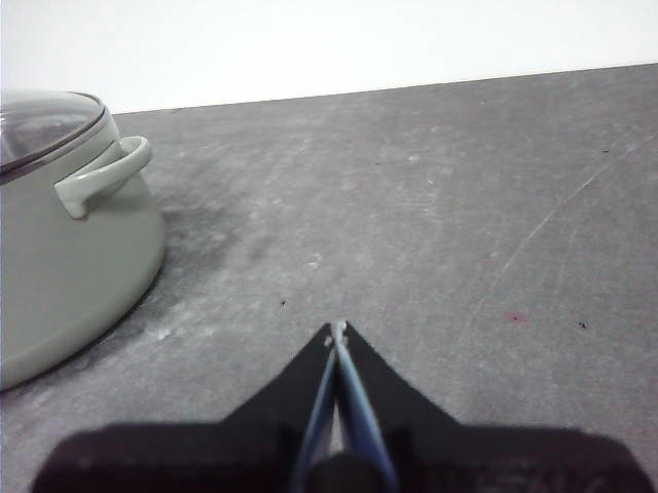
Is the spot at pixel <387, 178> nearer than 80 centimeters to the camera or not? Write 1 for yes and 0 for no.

1

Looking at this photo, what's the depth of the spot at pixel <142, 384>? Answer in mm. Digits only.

296

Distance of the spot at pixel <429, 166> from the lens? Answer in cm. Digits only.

49.0

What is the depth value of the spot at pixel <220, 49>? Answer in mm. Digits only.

786

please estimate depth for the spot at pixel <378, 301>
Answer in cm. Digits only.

32.4

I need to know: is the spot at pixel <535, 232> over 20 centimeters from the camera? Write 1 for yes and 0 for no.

1

